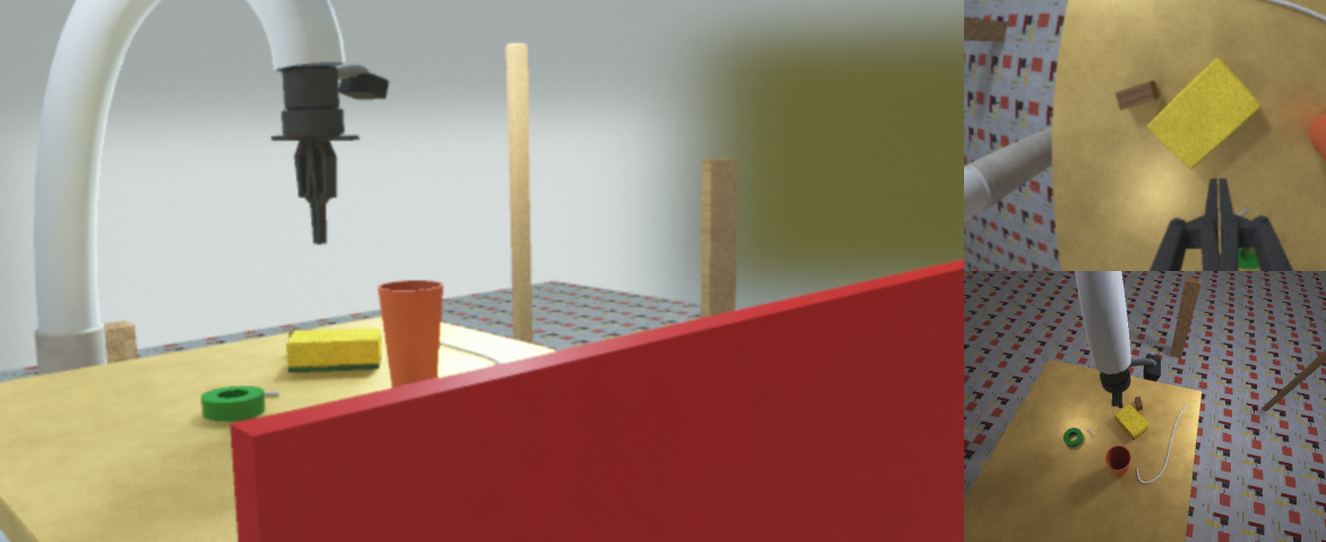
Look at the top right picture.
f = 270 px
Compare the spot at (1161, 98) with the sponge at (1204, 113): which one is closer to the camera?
Going with the sponge at (1204, 113).
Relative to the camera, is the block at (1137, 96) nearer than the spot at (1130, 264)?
Yes.
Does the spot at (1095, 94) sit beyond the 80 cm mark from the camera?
No.
